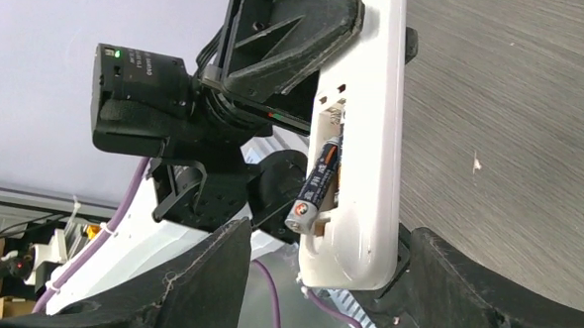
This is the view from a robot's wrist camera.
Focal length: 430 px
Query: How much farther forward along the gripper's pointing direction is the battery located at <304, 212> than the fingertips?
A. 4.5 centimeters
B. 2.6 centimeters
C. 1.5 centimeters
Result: C
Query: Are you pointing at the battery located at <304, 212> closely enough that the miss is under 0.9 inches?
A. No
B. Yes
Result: B
